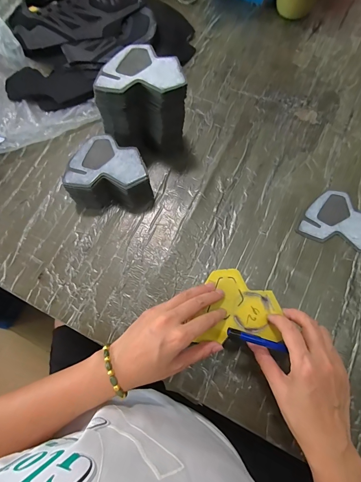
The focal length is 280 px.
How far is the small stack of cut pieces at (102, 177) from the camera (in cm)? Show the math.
Endpoints: (62, 178), (149, 178)
Real size ~ 14.2 cm
Apparent size = 149 - 62 = 87 px
Depth = focal length * real size / apparent size = 280 * 14.2 / 87 = 45.7 cm
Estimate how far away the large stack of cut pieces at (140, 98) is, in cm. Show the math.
Endpoints: (140, 44), (140, 149)
Real size ~ 16.8 cm
Apparent size = 149 - 44 = 105 px
Depth = focal length * real size / apparent size = 280 * 16.8 / 105 = 44.8 cm
